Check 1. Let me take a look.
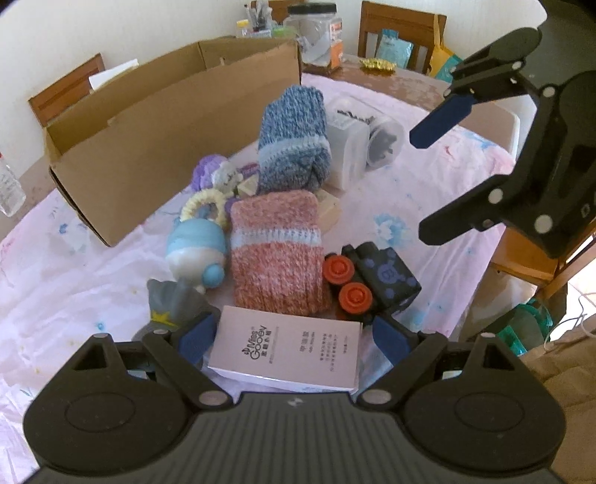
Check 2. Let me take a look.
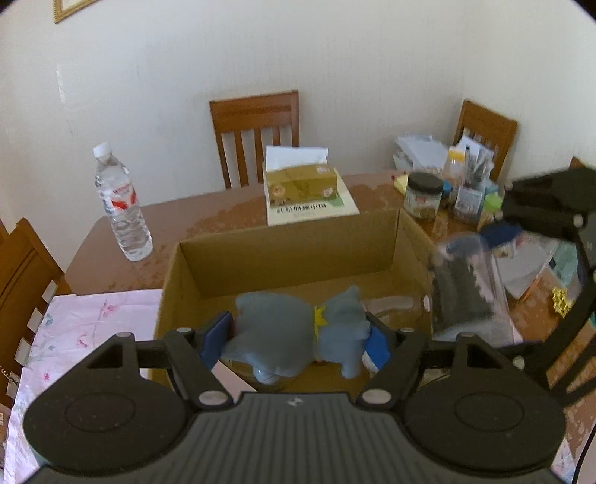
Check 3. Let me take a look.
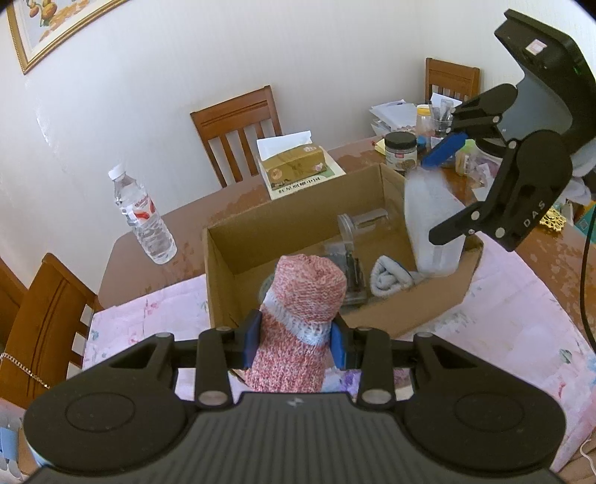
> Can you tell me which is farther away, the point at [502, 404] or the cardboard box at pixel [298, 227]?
the cardboard box at pixel [298, 227]
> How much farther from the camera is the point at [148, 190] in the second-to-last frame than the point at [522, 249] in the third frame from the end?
646 millimeters
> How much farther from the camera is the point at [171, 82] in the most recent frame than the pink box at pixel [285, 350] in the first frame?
852 millimeters
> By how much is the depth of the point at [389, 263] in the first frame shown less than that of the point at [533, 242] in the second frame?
103 millimeters
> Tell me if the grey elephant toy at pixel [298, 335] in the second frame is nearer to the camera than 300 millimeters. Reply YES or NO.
YES
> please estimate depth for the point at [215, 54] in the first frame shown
349 millimeters
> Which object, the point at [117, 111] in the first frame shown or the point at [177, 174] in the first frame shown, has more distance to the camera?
the point at [117, 111] in the first frame shown
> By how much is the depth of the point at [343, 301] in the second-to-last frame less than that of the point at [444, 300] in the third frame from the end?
42 millimeters
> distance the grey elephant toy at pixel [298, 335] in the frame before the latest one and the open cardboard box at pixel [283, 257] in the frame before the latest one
231 millimeters
